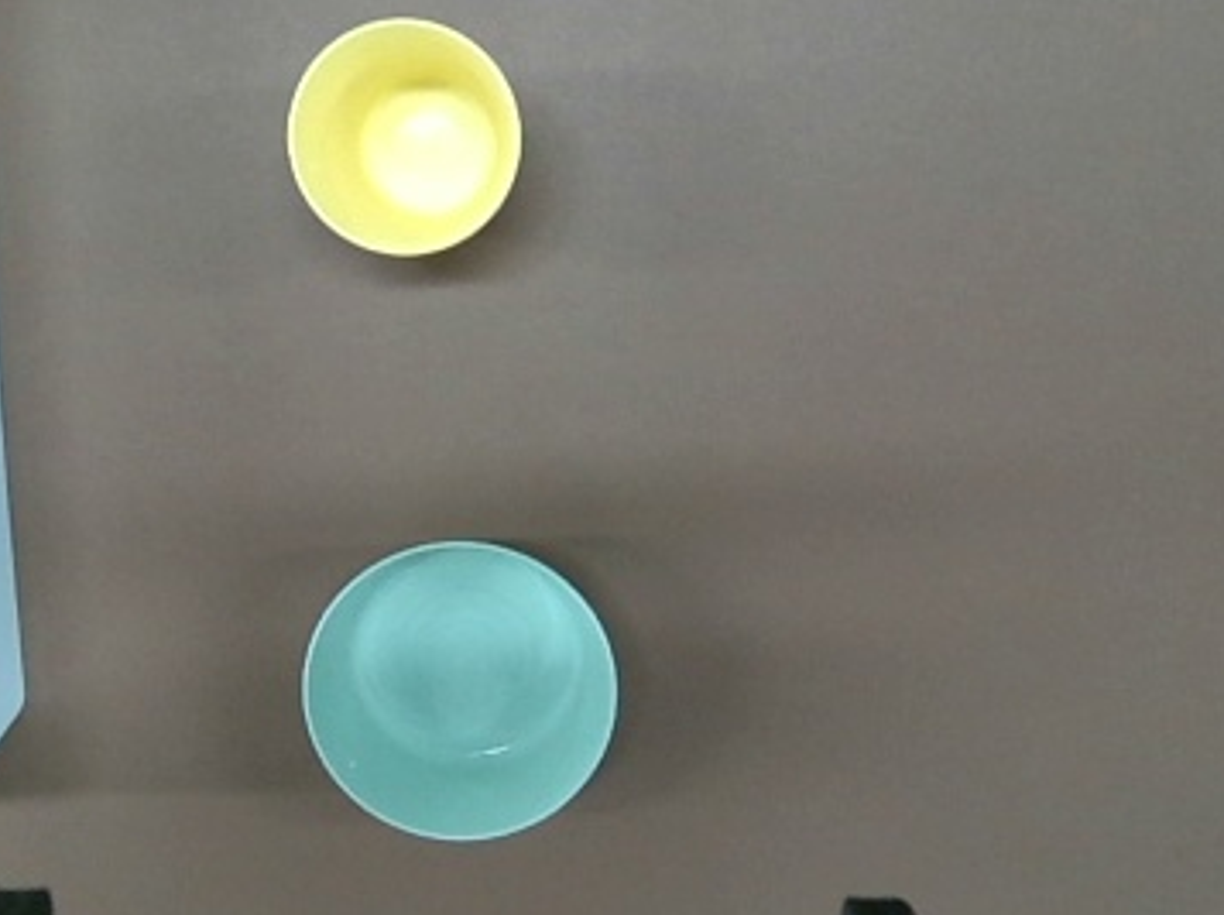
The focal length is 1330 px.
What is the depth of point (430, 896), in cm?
56.8
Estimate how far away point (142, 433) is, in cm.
53.7
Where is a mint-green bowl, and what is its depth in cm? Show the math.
Location: (464, 676)
Edge pixels: (303, 690), (615, 690)
Size in pixels = 615 - 303 = 312 px
Physical size ≈ 12.3 cm
Distance from the camera = focal length · physical size / size in pixels = 1330 · 12.3 / 312 = 52.4 cm
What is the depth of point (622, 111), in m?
0.52
